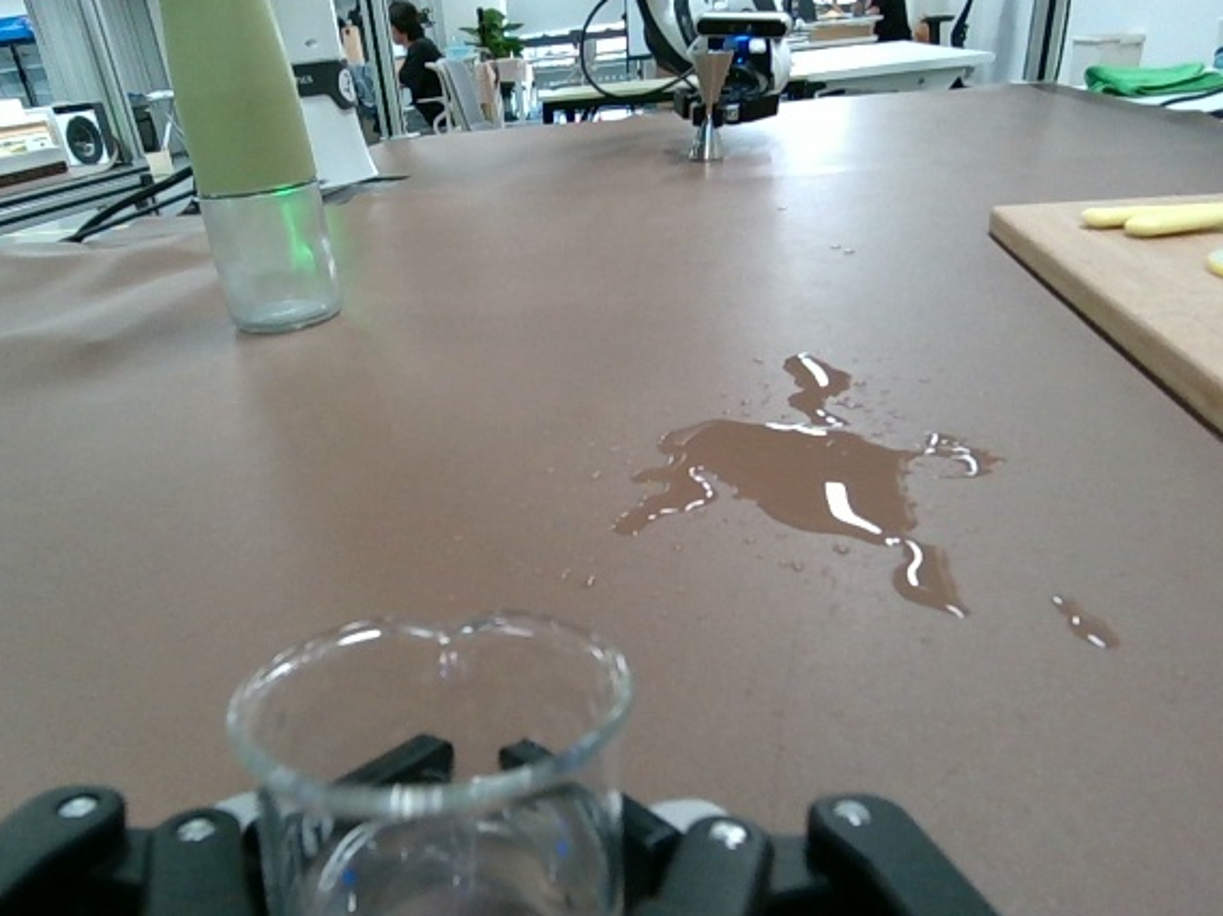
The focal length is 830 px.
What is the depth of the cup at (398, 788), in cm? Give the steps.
Physical size ≈ 4.9 cm
Edge pixels: (260, 788), (616, 788)
Apparent size = 616 − 260 = 356 px
Distance = focal length × physical size ÷ apparent size = 830 × 4.9 ÷ 356 = 11.4 cm
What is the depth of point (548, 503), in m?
0.29
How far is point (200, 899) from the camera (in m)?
0.10
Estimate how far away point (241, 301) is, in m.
0.51
